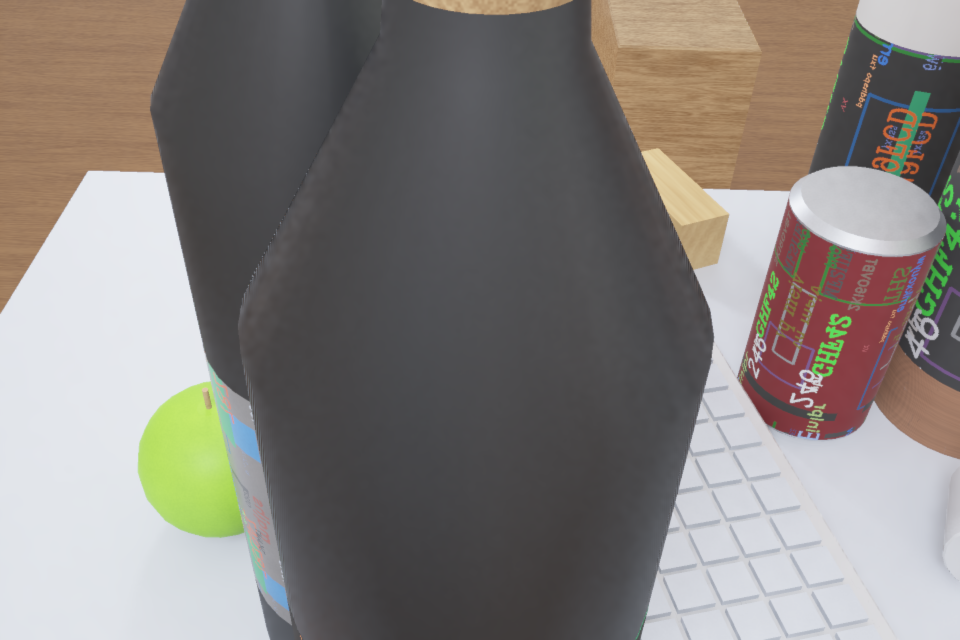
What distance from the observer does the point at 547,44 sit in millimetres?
129

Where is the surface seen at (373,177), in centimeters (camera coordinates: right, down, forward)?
(-1.6, -2.1, 13.9)

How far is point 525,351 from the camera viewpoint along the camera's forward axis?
14.0 cm

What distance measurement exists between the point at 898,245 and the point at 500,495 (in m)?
0.30

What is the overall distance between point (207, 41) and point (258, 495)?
5.70 inches

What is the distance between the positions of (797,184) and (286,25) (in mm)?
288

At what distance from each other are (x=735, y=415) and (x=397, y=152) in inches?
13.99

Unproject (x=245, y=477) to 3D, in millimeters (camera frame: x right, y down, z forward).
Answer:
(-73, 49, 294)

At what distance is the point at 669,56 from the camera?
5.803 ft

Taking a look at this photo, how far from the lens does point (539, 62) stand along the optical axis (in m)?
0.13

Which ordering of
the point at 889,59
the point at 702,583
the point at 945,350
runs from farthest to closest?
the point at 889,59 → the point at 945,350 → the point at 702,583

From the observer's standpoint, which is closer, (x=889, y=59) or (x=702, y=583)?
(x=702, y=583)

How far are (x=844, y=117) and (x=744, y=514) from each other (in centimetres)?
23.1

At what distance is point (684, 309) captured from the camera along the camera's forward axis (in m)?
0.16

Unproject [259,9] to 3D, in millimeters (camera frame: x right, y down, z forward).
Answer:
(-47, -66, 201)

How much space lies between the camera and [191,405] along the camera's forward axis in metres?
0.39

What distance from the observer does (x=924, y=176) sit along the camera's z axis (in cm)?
50.1

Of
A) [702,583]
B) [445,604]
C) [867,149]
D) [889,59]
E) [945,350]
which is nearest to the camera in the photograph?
[445,604]

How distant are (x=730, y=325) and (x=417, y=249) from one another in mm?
422

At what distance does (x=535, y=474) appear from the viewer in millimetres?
144

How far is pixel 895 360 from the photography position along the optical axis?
18.36 inches

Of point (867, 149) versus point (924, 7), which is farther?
point (867, 149)

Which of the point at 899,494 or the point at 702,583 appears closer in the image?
the point at 702,583
